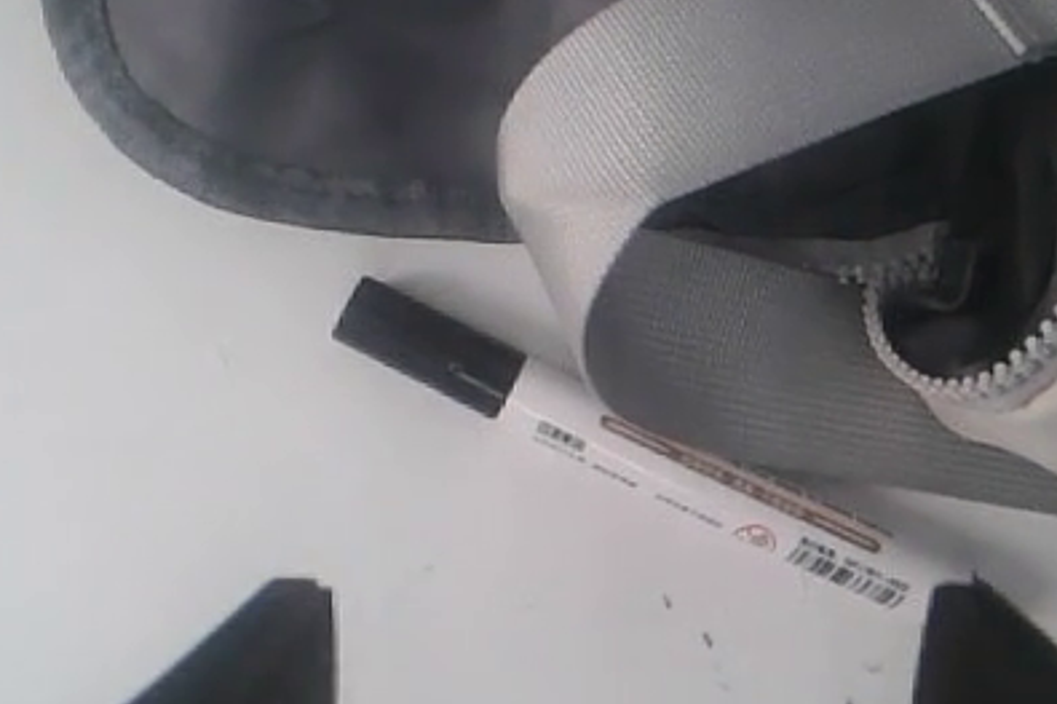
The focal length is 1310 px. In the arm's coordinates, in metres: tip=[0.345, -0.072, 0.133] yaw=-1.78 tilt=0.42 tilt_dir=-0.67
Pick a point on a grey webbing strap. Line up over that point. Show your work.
Grey webbing strap: at (804, 36)
Going straight down, the gripper lands at: (495, 488)
Error right in the picture: about 0.042 m
Error up in the picture: about 0.076 m
Picture right, in the arm's axes = (cos(yaw), sin(yaw)) = (cos(-1.78), sin(-1.78)) = (-0.208, -0.978)
Picture up, in the arm's axes = (-sin(yaw), cos(yaw)) = (0.978, -0.208)
Move = error right * picture right + error up * picture up = 0.042 * (-0.208, -0.978) + 0.076 * (0.978, -0.208) = (0.066, -0.057) m
Goal = tip + move = (0.345, -0.072) + (0.066, -0.057) = (0.411, -0.129) m
Distance to move = sqrt(0.066^2 + (-0.057)^2) = 0.087 m
Lined up before moving (within 0.02 m)? 0.087 >= 0.02, so no
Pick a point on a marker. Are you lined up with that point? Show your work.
Marker: at (750, 507)
Going straight down, the gripper lands at: (495, 488)
Error right in the picture: about 0.047 m
Error up in the picture: about -0.003 m
Picture right, in the arm's axes = (cos(yaw), sin(yaw)) = (cos(-1.78), sin(-1.78)) = (-0.208, -0.978)
Picture up, in the arm's axes = (-sin(yaw), cos(yaw)) = (0.978, -0.208)
Move = error right * picture right + error up * picture up = 0.047 * (-0.208, -0.978) + (-0.003) * (0.978, -0.208) = (-0.013, -0.045) m
Goal = tip + move = (0.345, -0.072) + (-0.013, -0.045) = (0.332, -0.117) m
Distance to move = sqrt((-0.013)^2 + (-0.045)^2) = 0.047 m
Lined up (within 0.02 m)? 0.047 >= 0.02, so no
